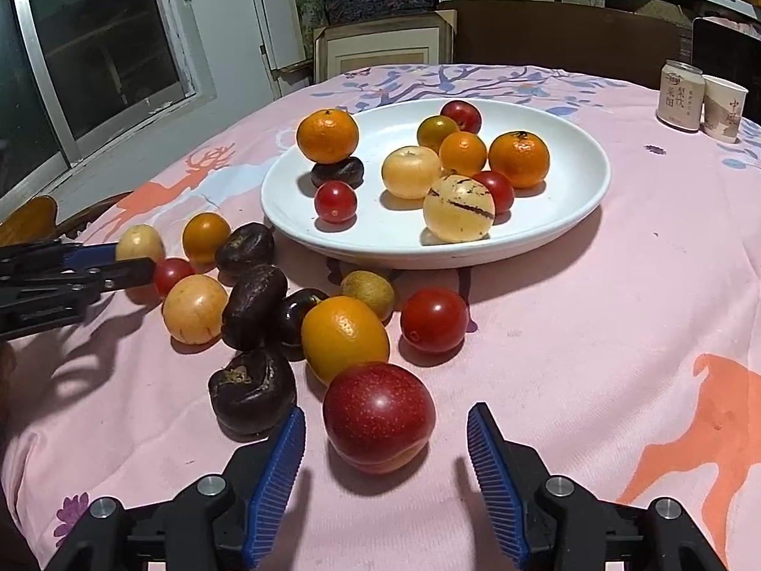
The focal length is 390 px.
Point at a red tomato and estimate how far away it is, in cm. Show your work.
Position in the image: (435, 315)
Edge pixels: (400, 320), (468, 320)
Size in the image = 468 − 400 = 68 px
Real size ≈ 3.0 cm
Distance from the camera = focal length × real size ÷ size in the image = 390 × 3.0 ÷ 68 = 17.2 cm
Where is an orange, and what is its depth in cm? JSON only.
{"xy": [327, 134], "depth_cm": 25.5}
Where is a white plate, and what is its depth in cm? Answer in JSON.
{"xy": [366, 247], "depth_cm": 18.6}
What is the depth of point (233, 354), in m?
0.197
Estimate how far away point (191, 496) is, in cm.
7.0
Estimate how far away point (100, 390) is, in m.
0.187
